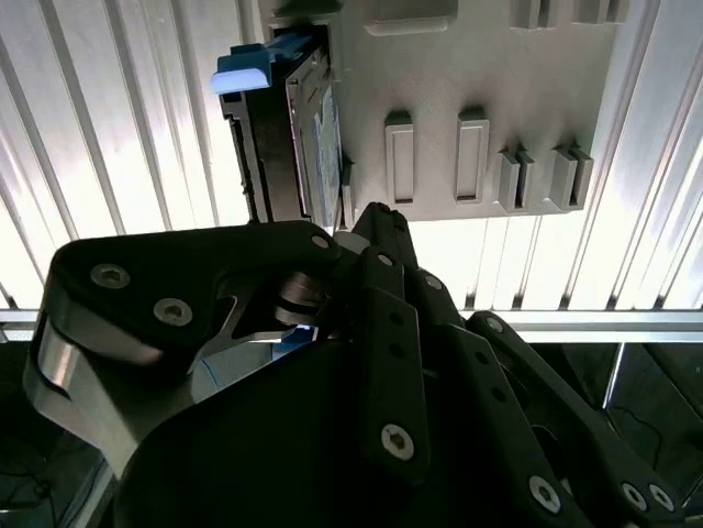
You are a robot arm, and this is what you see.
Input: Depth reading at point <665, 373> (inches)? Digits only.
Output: 42.9
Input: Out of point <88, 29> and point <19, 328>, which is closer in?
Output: point <88, 29>
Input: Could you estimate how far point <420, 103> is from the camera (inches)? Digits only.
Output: 10.8
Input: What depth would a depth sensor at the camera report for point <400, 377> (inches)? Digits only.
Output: 3.1
